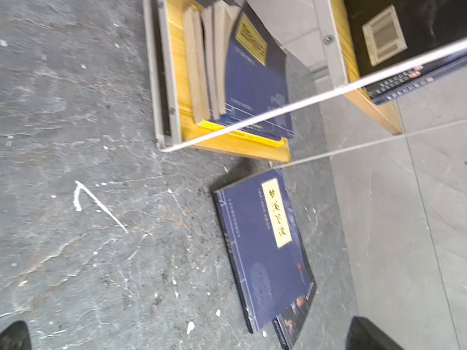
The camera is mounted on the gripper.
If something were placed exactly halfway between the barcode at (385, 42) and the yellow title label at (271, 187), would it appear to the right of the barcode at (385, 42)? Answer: no
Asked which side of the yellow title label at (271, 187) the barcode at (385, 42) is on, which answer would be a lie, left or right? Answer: left
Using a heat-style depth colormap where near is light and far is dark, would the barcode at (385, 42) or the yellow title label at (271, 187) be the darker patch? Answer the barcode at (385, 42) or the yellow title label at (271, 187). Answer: the yellow title label
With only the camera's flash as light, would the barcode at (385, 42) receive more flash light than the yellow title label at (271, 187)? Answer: yes
